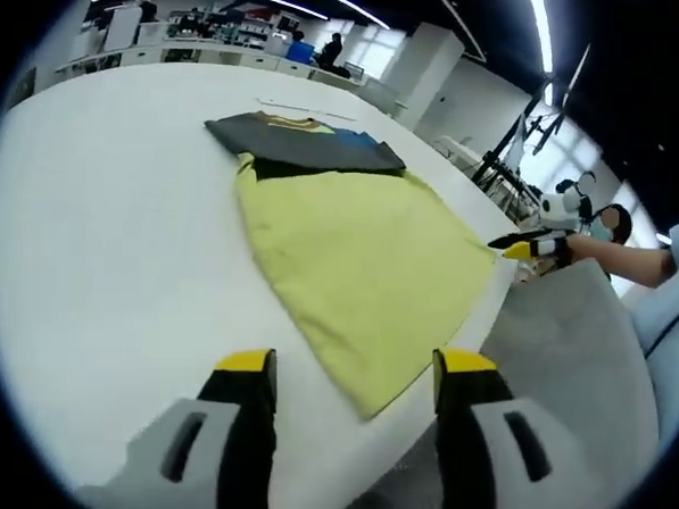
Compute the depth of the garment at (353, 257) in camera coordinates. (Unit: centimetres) 21.2 centimetres.
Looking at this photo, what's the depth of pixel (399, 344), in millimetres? 169 millimetres.
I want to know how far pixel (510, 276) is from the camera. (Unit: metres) 0.352 metres.
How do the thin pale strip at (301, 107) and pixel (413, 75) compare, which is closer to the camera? The thin pale strip at (301, 107).
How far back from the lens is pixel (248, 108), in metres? 0.384 metres.
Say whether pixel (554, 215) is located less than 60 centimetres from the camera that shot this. Yes.
